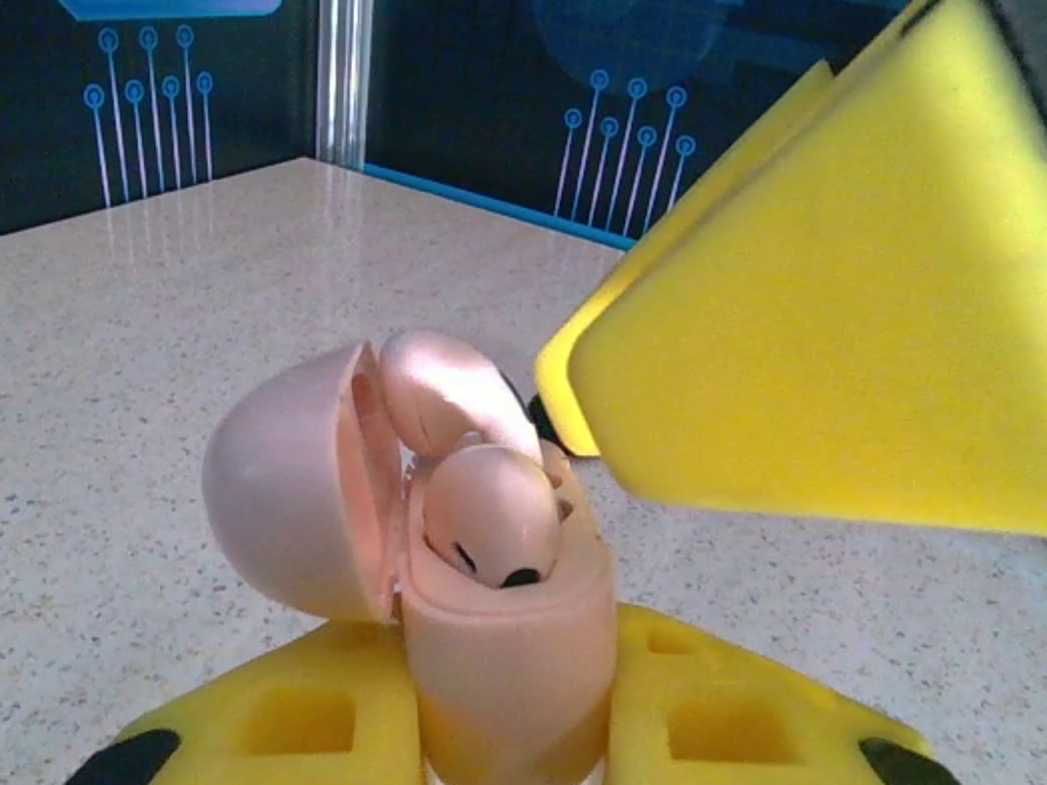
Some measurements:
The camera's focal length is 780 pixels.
(1) If you measured both the earbud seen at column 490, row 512 and the lid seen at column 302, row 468, which would turn out narrower?
Solution: earbud
(2) versus the lid, is the thin blue strip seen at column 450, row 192 farther or closer in camera depth?
Solution: farther
(3) Along the horizontal axis of the image, is the lid left or right of the earbud?
Solution: left
(4) In the camera view, which way is the earbud from the pink charging case seen at column 312, row 506: left or right?
Solution: right
(5) To get the lid onto the thin blue strip, is the required image direction down or up?
Solution: up
(6) With respect to the pink charging case seen at column 312, row 506, where is the thin blue strip in depth from the camera: farther or closer?
Solution: farther
(7) As the camera sees it, how much left or right, up or down, and forward or back does the earbud seen at column 490, row 512 need to travel to get to the thin blue strip seen at column 450, row 192? In mm, please. Roughly is fine. Use signs: + is right and up and forward.
Solution: -56, 194, 742
(8) To drag the thin blue strip across to the pink charging case seen at column 312, row 506, does it go up or down in the image?
Solution: down
